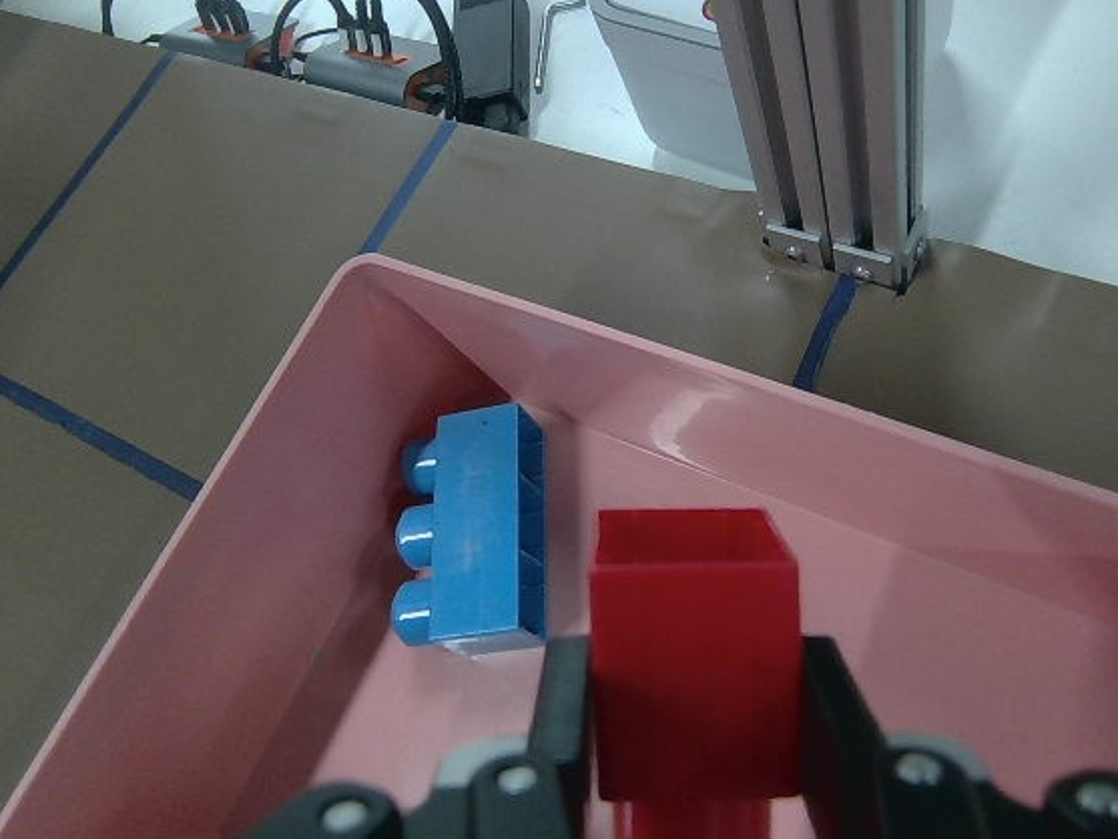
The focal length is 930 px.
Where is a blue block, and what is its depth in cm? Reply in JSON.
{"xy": [478, 542], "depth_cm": 36.8}
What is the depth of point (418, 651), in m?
0.392
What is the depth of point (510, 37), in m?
0.598
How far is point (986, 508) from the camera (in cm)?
28.7
